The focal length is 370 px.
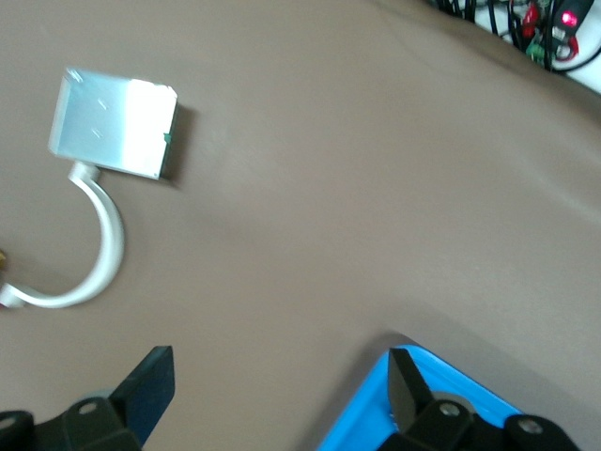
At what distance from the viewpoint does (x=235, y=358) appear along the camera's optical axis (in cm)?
43.3

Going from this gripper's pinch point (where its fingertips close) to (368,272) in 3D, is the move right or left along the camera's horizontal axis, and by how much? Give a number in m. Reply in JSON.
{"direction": "right", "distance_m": 0.085}

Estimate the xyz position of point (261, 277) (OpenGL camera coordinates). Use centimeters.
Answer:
(-4.9, -5.7, -43.0)

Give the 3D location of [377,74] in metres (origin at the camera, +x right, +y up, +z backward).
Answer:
(0.086, 0.178, -0.418)

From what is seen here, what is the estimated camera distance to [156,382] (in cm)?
13.3

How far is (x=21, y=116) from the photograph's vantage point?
45.3 cm

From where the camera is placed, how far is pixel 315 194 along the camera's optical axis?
0.424 meters

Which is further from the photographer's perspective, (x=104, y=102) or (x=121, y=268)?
(x=121, y=268)

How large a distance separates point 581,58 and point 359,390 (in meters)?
0.429

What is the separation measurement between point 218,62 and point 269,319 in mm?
312

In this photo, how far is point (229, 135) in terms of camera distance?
1.417 feet

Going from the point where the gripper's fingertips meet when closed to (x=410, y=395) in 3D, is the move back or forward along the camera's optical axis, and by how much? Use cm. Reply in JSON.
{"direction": "back", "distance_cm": 4.8}

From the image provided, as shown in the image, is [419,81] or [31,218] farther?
[31,218]

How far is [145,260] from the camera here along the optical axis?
44.1 centimetres

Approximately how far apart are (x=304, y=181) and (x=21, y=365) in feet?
1.388

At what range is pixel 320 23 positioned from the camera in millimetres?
423

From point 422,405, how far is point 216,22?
1.518 feet

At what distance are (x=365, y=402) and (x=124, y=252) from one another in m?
0.331

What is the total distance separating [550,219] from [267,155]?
32.9cm

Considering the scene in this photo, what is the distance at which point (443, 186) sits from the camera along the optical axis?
0.413 m

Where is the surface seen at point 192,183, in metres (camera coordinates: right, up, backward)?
(-0.132, 0.055, -0.436)

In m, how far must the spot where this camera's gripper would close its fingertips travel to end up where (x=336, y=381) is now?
0.287

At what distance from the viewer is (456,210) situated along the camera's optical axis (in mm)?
412

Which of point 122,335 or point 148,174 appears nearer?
point 148,174

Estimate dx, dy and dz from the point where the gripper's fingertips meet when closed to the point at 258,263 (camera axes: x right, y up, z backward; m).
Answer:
(-0.042, 0.022, -0.266)
